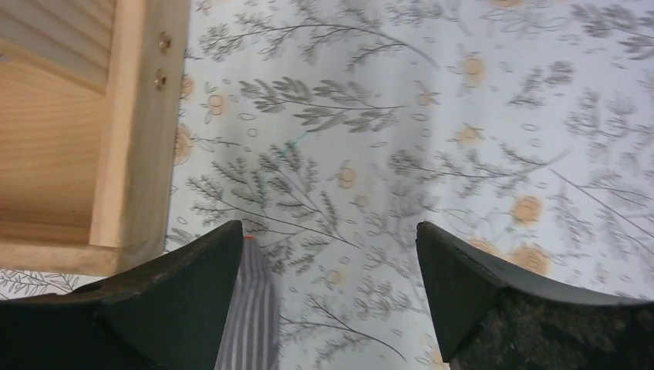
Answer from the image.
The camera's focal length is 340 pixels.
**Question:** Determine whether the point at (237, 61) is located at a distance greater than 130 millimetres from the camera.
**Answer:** Yes.

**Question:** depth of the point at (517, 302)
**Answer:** I'd estimate 68 millimetres.

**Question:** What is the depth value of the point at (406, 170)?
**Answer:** 232 millimetres from the camera.

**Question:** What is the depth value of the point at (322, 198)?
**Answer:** The camera is 229 millimetres from the point at (322, 198).

